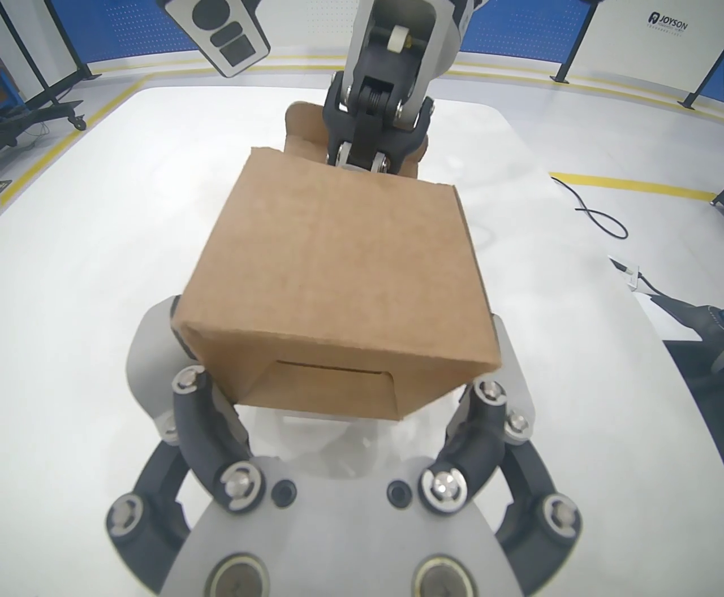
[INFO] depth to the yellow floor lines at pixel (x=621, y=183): 1364mm
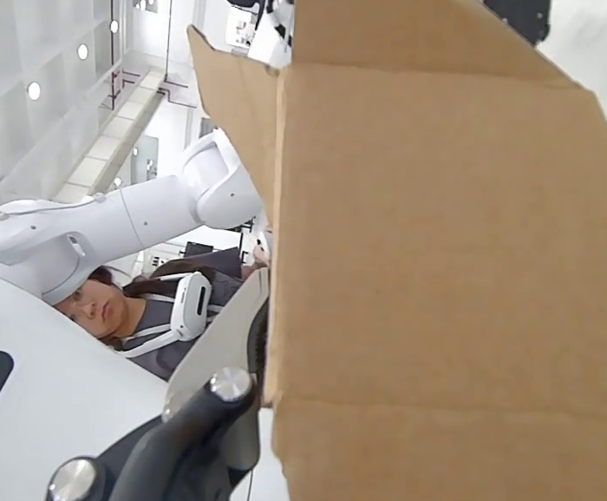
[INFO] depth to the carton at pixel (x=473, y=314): 71mm
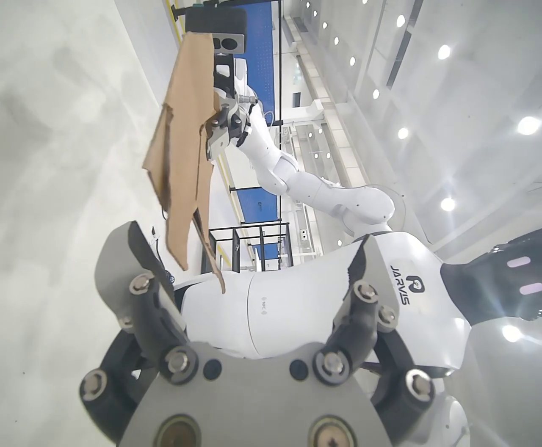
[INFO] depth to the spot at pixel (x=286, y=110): 5585mm
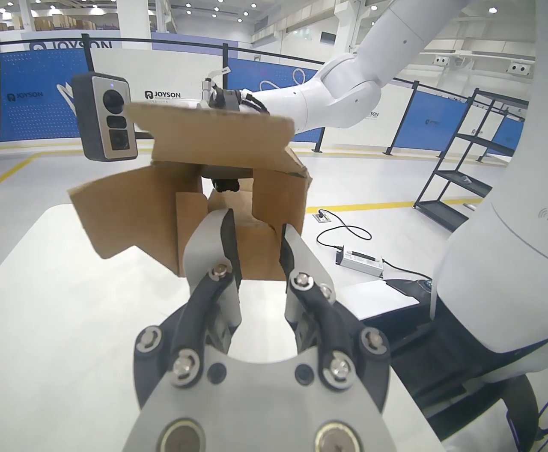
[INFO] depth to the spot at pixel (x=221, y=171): 163mm
